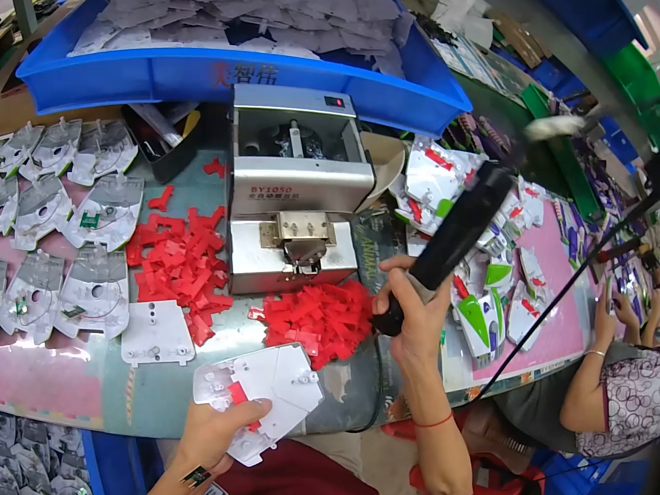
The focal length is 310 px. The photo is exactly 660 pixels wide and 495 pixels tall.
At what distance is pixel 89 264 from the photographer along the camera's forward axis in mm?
276

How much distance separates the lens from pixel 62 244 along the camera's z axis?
0.880 feet

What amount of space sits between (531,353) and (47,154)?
0.847 m

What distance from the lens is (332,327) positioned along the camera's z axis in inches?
12.85

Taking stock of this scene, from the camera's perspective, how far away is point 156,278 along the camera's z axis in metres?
0.291

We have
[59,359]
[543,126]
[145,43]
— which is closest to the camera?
[543,126]

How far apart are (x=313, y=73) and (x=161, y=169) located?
206 millimetres

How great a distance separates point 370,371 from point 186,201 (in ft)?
1.001

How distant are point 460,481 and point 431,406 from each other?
0.125 m

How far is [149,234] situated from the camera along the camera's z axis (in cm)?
31.4

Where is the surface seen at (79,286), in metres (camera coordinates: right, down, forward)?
(-0.277, 0.035, 0.260)

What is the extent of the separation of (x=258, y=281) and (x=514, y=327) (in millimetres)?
415

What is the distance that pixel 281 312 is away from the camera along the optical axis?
320mm

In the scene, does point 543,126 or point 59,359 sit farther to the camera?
point 59,359

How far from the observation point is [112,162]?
329 millimetres

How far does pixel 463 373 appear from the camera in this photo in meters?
0.392

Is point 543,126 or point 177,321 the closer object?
point 543,126

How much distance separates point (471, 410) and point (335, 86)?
0.770 m

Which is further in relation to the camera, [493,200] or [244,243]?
[244,243]

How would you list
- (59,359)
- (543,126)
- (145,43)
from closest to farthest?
(543,126) → (59,359) → (145,43)

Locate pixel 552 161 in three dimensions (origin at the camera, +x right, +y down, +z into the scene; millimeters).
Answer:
(735, -301, 803)

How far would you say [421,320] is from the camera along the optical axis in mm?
275

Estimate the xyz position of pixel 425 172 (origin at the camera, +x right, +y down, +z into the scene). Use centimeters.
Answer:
(13.5, -10.6, 41.5)
